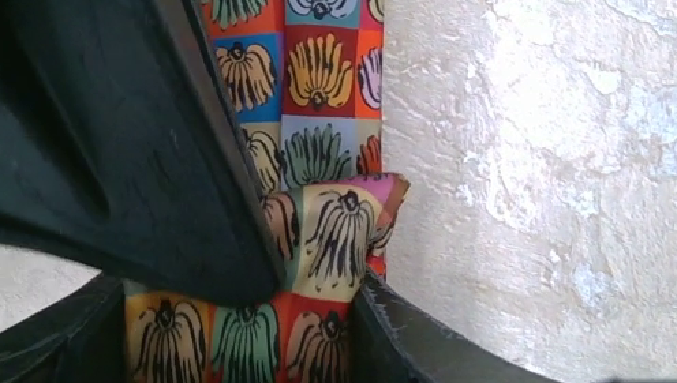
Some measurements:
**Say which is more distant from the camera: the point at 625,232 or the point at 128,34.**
It's the point at 625,232.

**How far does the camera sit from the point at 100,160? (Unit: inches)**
About 3.2 inches.

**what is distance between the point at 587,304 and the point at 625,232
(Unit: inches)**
My estimate is 0.8 inches.

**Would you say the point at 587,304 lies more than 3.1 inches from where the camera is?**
Yes.

